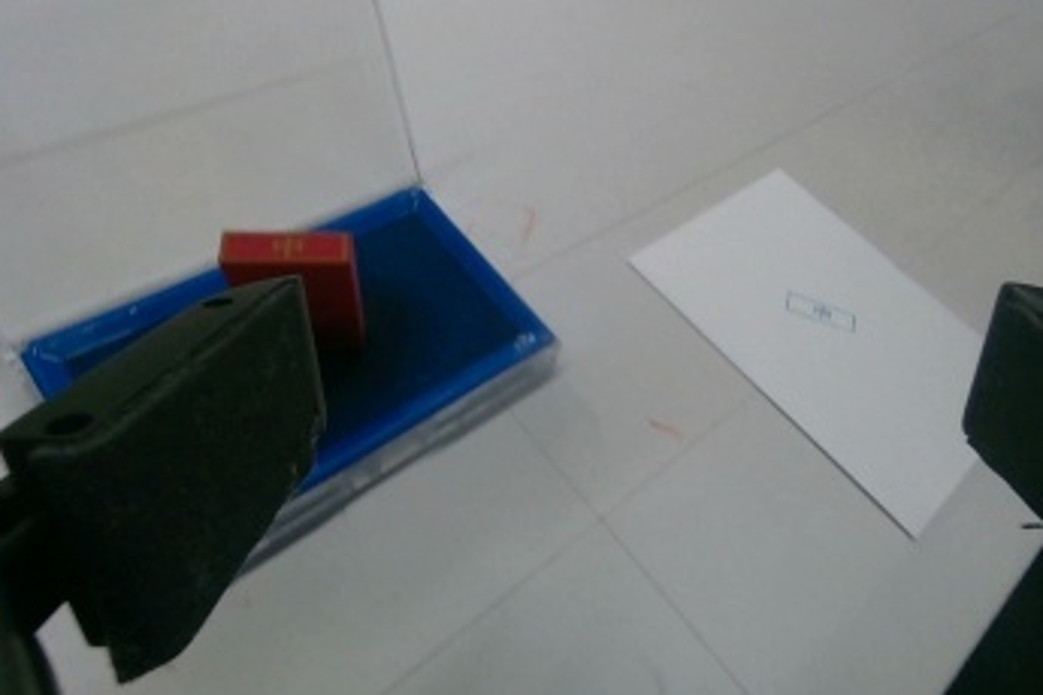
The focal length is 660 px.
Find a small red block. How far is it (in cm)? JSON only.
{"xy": [261, 255], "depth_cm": 17.0}
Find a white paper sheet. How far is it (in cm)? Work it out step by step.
Position in the image: (826, 324)
Edge pixels: (710, 208), (973, 464)
Size in the image = sqrt((973 - 710)**2 + (464 - 208)**2) = 367 px
Physical size ~ 14.9 cm
Distance = focal length * physical size / size in the image = 660 * 14.9 / 367 = 26.8 cm
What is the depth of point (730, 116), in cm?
33.5
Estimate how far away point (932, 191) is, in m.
0.33
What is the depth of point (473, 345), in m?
0.21
